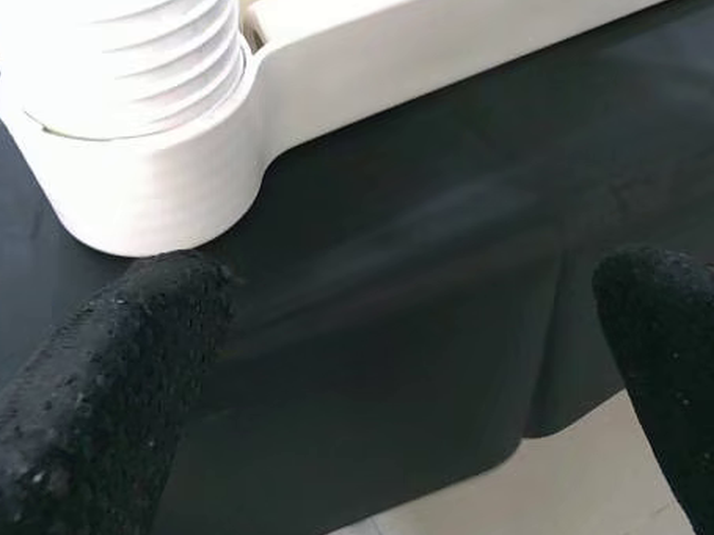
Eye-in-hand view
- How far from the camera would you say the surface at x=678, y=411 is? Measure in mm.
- Approx. 78 mm
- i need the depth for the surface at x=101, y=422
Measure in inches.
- Approx. 2.5 in
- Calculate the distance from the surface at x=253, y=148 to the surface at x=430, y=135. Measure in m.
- Approx. 0.062 m
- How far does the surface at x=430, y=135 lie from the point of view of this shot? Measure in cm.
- Approx. 20.8 cm
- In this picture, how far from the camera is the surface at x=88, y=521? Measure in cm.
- Approx. 6.2 cm
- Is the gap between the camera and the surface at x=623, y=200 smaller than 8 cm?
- No
